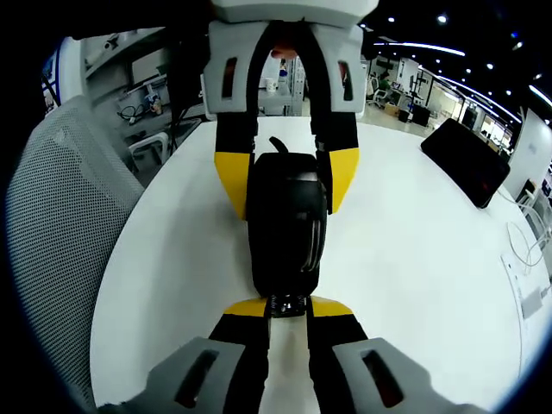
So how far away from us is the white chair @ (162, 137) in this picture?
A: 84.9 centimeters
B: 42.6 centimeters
A
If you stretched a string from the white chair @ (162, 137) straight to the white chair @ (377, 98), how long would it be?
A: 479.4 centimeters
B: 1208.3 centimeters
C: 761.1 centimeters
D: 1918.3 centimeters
A
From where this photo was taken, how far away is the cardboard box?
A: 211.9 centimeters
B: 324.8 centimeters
B
